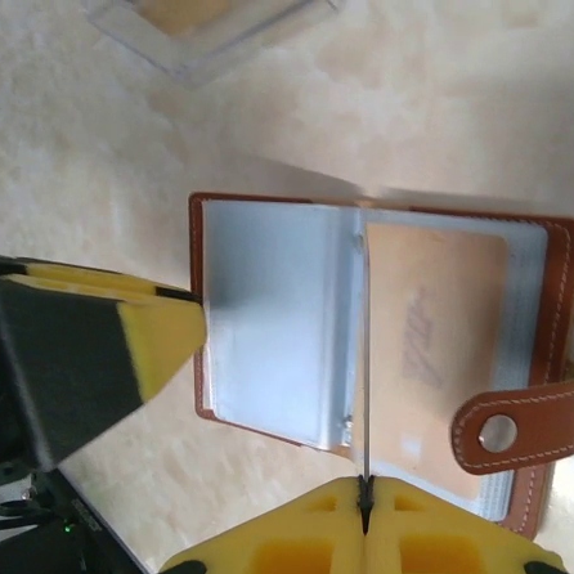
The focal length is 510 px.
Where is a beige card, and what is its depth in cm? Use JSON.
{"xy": [436, 279], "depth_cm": 16.1}
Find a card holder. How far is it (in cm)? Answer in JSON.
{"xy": [474, 288], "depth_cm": 15.4}
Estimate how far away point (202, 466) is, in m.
0.29
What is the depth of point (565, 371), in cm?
14.8
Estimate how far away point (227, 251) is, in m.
0.21
